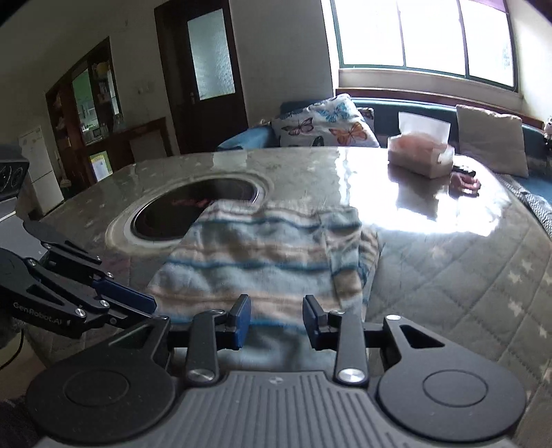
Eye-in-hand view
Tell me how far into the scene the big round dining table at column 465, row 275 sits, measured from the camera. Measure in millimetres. 205mm
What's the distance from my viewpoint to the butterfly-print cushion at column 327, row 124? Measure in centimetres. 151.9cm
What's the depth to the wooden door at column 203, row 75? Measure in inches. 90.1in
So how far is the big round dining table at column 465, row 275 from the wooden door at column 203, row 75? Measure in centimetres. 292.8cm
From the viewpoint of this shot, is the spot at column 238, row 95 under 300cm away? yep
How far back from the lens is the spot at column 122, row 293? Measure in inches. 6.8in
